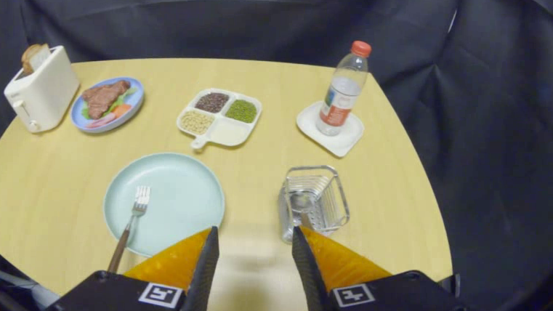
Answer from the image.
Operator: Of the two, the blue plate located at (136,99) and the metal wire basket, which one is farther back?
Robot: the blue plate
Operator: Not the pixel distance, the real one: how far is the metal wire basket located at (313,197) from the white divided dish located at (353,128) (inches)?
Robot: 8.9 inches
